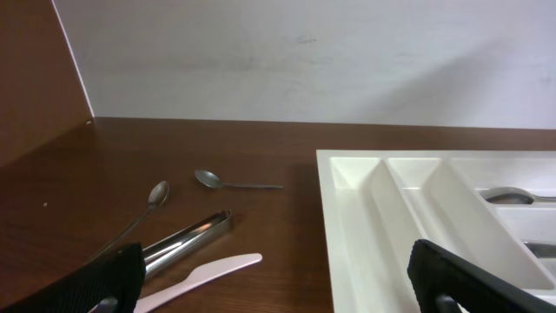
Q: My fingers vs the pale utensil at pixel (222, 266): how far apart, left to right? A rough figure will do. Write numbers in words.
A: Left: fifty-eight millimetres
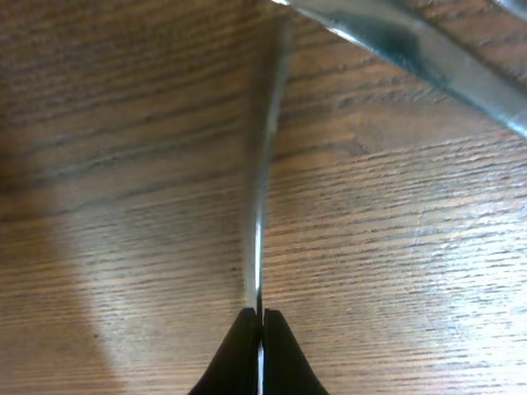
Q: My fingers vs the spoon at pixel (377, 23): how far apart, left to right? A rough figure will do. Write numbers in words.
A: Right: twenty-seven millimetres
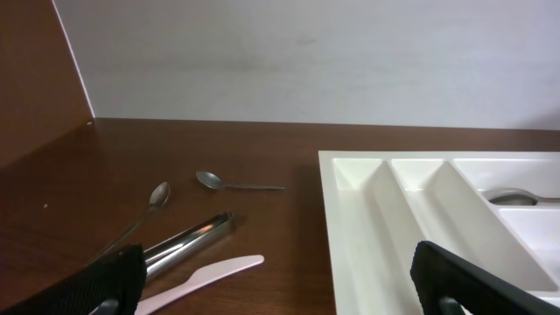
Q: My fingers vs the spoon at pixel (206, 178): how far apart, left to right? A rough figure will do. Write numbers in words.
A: Left: one hundred ten millimetres
